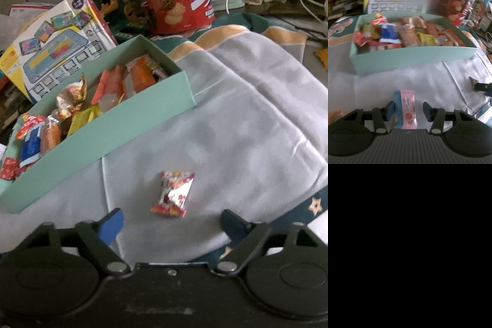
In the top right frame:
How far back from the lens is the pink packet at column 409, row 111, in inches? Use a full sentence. Seen from the camera, the pink packet at column 409, row 111 lies at a depth of 5.6 inches.
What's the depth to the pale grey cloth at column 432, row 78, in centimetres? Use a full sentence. The camera sees the pale grey cloth at column 432, row 78 at a depth of 22.3 centimetres.
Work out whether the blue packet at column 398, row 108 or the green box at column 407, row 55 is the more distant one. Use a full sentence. Of the blue packet at column 398, row 108 and the green box at column 407, row 55, the one sitting further away is the green box.
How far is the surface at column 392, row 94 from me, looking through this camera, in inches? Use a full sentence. Along the camera's viewing axis, the surface at column 392, row 94 is 7.2 inches out.
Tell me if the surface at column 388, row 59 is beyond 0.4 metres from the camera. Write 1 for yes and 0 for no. 0
